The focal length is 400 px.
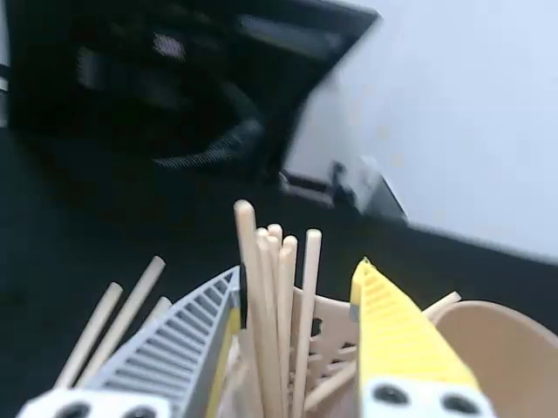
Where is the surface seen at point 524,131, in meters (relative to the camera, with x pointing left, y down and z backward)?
(-0.514, -0.145, -0.802)

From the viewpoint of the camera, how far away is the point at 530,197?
82.2cm

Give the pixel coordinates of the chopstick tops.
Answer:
(272,288)

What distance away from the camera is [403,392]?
2.88 inches

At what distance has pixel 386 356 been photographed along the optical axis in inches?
3.35

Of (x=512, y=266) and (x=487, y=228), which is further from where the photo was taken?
(x=487, y=228)

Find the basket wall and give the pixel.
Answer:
[330,325]

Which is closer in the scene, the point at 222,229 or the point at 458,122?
the point at 222,229

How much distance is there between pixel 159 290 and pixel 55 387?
0.109 meters

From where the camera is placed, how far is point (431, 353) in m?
0.087

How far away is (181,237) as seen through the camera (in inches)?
16.36

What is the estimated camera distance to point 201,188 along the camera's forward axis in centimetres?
49.2

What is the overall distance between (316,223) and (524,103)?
57.3 centimetres

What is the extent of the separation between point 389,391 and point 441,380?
13 mm

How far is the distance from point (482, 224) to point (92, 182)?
2.710ft

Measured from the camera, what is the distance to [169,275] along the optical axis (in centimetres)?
37.2

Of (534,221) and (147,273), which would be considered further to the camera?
(534,221)

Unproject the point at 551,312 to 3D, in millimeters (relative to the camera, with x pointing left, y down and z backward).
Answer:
(-366, 141, -514)

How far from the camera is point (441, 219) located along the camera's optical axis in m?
0.978
